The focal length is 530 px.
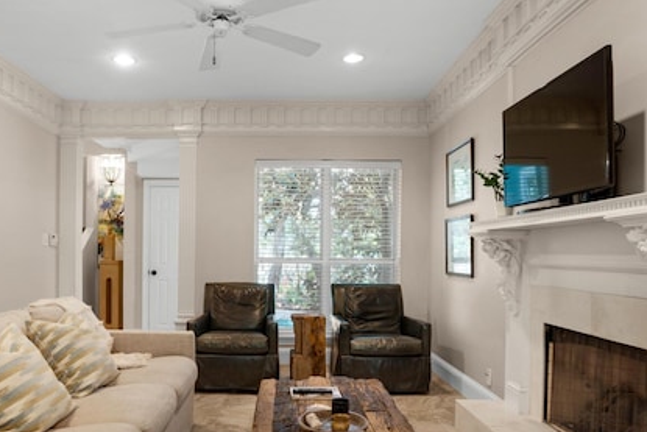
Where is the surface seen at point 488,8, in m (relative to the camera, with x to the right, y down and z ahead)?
(1.02, -1.29, 3.55)

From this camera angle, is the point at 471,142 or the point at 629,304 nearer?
the point at 629,304

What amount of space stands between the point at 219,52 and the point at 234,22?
102cm

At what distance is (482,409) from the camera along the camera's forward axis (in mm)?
3168

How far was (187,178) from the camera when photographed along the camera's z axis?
5.41 metres

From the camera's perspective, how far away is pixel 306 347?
3.38 m

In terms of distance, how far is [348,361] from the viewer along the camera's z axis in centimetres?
429

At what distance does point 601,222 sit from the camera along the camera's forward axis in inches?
97.9

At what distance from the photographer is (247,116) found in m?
5.47

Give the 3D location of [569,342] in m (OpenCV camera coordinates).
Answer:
(1.27, 0.66, 2.82)

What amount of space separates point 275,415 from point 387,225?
11.2 feet

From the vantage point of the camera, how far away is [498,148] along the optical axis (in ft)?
12.6

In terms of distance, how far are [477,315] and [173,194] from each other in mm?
4573

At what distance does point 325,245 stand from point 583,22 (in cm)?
324

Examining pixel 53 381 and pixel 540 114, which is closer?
pixel 53 381

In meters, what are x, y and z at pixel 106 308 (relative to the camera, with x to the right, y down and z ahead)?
(-2.95, 1.25, 6.92)

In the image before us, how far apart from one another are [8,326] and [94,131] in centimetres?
367

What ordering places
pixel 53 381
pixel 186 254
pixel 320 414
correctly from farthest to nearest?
pixel 186 254
pixel 320 414
pixel 53 381

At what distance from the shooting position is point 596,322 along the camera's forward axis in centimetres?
251

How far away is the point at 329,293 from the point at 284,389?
2593mm

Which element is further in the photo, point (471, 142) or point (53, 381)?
point (471, 142)

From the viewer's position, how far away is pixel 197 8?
2853mm

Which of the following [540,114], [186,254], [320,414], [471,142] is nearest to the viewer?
[320,414]
